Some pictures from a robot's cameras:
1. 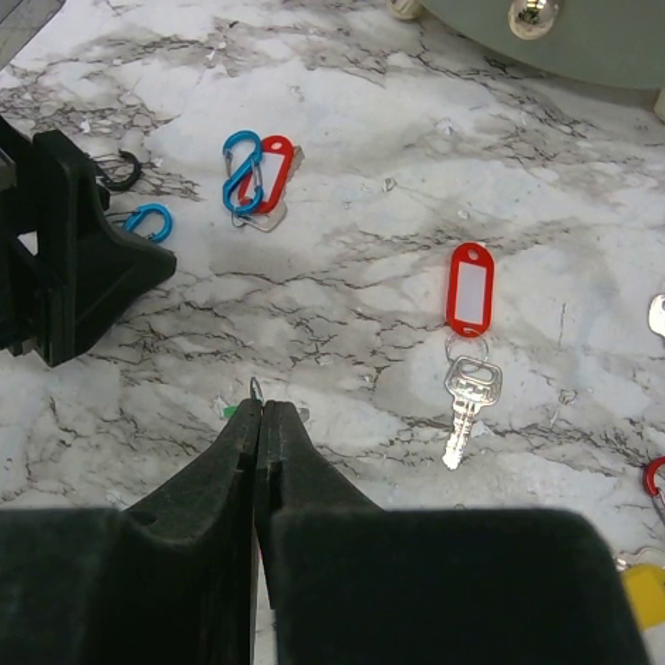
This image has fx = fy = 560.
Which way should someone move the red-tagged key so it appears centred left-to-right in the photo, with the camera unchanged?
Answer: left
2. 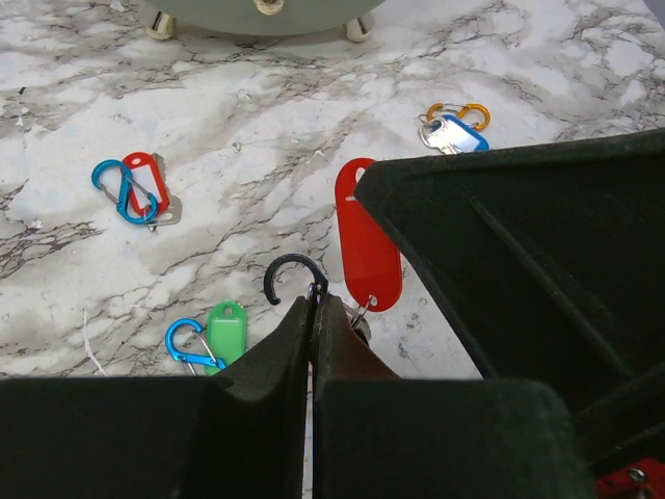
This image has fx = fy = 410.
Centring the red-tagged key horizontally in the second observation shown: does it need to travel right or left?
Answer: right
